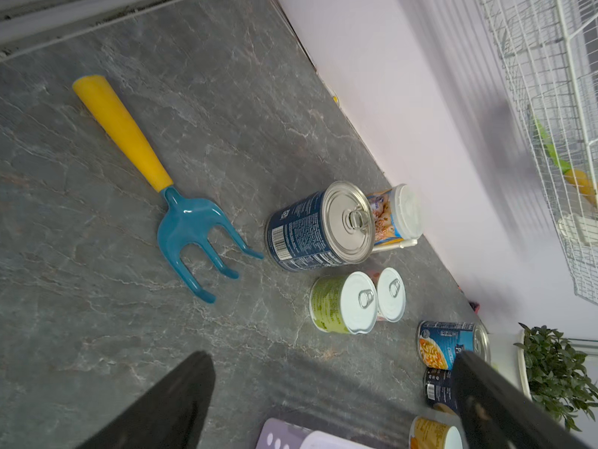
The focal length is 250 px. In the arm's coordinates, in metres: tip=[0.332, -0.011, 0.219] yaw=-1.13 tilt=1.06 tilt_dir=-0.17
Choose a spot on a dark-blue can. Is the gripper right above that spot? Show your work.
Dark-blue can: pixel (316, 229)
Where the gripper would land: (169, 334)
Error right in the picture ≈ 0.087 m
Error up in the picture ≈ 0.090 m
Picture right, in the arm's axes = (cos(yaw), sin(yaw)) = (cos(-1.13), sin(-1.13)) = (0.427, -0.904)
Picture up, in the arm's axes = (-sin(yaw), cos(yaw)) = (0.904, 0.427)
Move = error right × picture right + error up × picture up = 0.087 × (0.427, -0.904) + 0.090 × (0.904, 0.427) = (0.119, -0.040) m
Target = tip + move = (0.332, -0.011) + (0.119, -0.040) = (0.451, -0.051) m
Length of the move = √(0.119² + (-0.040)²) = 0.126 m
Lined up (within 0.02 m)? 0.126 ≥ 0.02, so no
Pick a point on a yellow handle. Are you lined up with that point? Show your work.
Yellow handle: pixel (125, 134)
Where the gripper would land: (169, 334)
Error right in the picture ≈ -0.068 m
Error up in the picture ≈ 0.159 m
Picture right, in the arm's axes = (cos(yaw), sin(yaw)) = (cos(-1.13), sin(-1.13)) = (0.427, -0.904)
Picture up, in the arm's axes = (-sin(yaw), cos(yaw)) = (0.904, 0.427)
Move = error right × picture right + error up × picture up = -0.068 × (0.427, -0.904) + 0.159 × (0.904, 0.427) = (0.115, 0.129) m
Target = tip + move = (0.332, -0.011) + (0.115, 0.129) = (0.447, 0.118) m
Length of the move = √(0.115² + 0.129²) = 0.173 m
Lined up (within 0.02 m)? 0.173 ≥ 0.02, so no
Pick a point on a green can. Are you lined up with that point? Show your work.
Green can: pixel (340, 303)
Where the gripper would land: (169, 334)
Error right in the picture ≈ 0.163 m
Error up in the picture ≈ 0.027 m
Picture right, in the arm's axes = (cos(yaw), sin(yaw)) = (cos(-1.13), sin(-1.13)) = (0.427, -0.904)
Picture up, in the arm's axes = (-sin(yaw), cos(yaw)) = (0.904, 0.427)
Move = error right × picture right + error up × picture up = 0.163 × (0.427, -0.904) + 0.027 × (0.904, 0.427) = (0.094, -0.136) m
Target = tip + move = (0.332, -0.011) + (0.094, -0.136) = (0.426, -0.147) m
Length of the move = √(0.094² + (-0.136)²) = 0.165 m
Lined up (within 0.02 m)? 0.165 ≥ 0.02, so no
